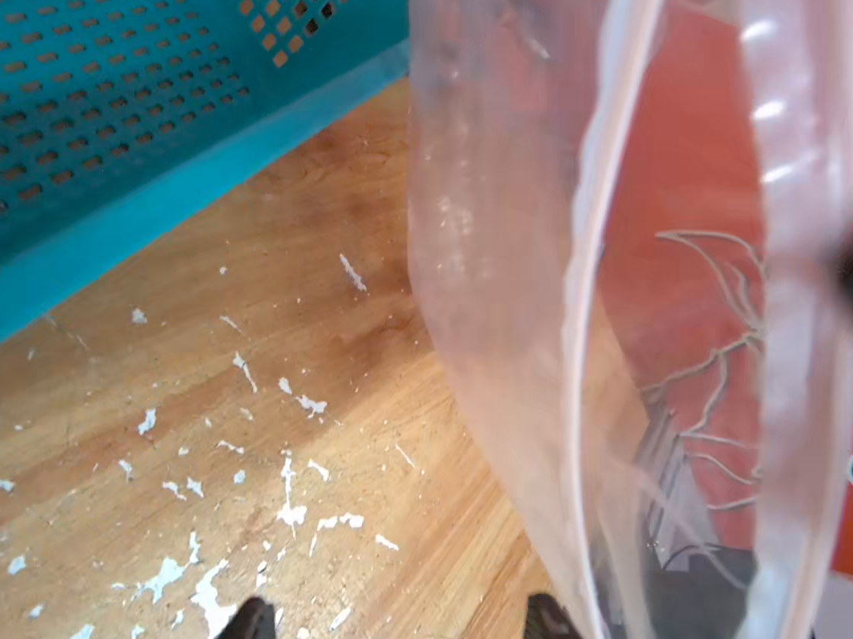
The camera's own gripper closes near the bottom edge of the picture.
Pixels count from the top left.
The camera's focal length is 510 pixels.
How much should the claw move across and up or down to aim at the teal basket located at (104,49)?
14.4 cm left; 9.1 cm up.
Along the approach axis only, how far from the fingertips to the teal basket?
21.8 cm.
